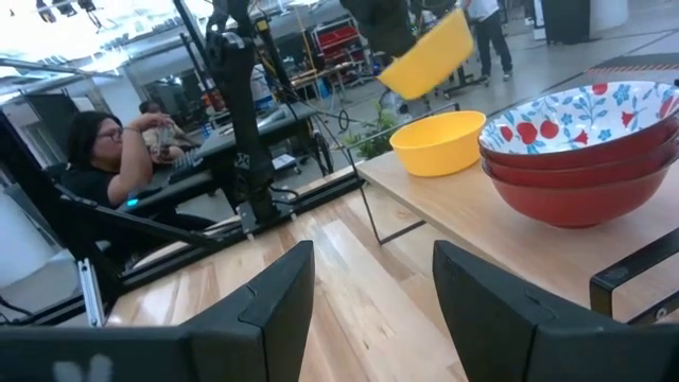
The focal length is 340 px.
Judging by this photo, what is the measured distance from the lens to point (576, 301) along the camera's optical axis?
0.670 feet

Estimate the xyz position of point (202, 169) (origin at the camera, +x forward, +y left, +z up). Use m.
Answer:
(1.266, 0.511, 0.088)

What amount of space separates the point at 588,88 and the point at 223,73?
54.8 cm

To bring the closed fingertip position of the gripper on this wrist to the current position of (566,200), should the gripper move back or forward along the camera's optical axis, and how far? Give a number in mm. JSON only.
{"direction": "forward", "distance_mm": 108}

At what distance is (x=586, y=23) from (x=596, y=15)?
0.442 feet

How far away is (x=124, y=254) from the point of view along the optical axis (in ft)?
2.701

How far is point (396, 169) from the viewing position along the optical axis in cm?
47.9

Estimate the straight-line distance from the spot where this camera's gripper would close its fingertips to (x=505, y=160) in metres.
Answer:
0.165

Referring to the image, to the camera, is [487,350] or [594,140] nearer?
[487,350]

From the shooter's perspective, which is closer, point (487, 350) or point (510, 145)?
point (487, 350)

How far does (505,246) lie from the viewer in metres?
0.266

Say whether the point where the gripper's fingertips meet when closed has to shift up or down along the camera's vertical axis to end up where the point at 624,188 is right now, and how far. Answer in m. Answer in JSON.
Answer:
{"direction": "up", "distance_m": 0.021}

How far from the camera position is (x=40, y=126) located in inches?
125.28

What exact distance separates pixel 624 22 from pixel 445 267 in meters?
6.106

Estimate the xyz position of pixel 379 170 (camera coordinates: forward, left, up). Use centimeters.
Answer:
(49.6, -5.6, 3.3)

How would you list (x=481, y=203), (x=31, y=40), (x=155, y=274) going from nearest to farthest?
(x=481, y=203) < (x=155, y=274) < (x=31, y=40)

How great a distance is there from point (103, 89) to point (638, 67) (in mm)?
5706

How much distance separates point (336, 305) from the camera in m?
0.494

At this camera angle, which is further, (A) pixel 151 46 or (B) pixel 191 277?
(A) pixel 151 46

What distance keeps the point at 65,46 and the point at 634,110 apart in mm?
5137

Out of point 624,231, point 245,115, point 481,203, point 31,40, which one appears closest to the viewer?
point 624,231

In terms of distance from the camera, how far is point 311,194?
33.92 inches

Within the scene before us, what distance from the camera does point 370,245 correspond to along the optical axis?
1.983 feet

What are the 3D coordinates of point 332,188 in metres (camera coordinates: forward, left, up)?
(0.859, 0.020, 0.012)

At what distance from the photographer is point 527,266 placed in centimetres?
24.0

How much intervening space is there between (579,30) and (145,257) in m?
5.826

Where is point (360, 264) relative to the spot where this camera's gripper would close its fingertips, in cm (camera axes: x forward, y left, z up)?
(45.4, -2.1, -9.9)
